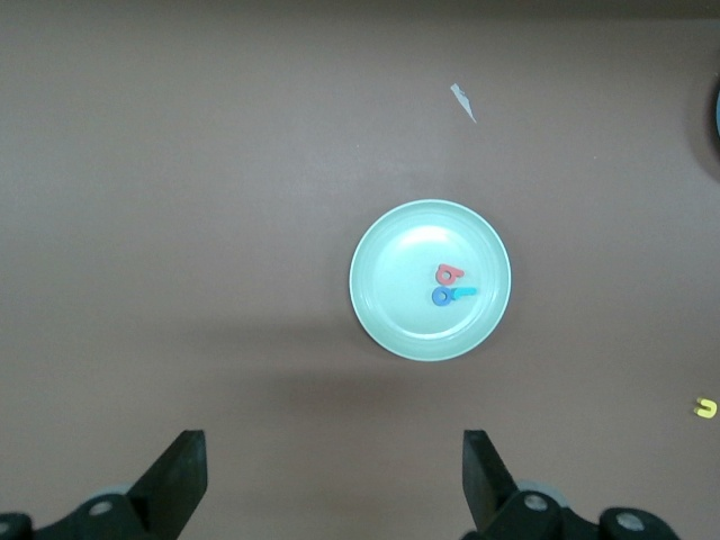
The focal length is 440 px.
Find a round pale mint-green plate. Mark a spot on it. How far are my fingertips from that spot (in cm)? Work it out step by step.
Where the fingertips would meet: pixel (336, 439), depth ~ 16.4 cm
Round pale mint-green plate: pixel (423, 323), depth ~ 55.7 cm
Ahead = object depth - fingertip depth = 55.7 - 16.4 = 39.3 cm
Right of the fingertips ~ 8.7 cm
Down from the fingertips ~ 0.0 cm
Straight-line distance = sqrt(ahead**2 + right**2 + down**2) = sqrt(39.3**2 + 8.7**2 + 0.0**2) = 40.3 cm
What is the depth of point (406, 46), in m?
0.53
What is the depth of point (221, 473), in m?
0.57
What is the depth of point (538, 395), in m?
0.58
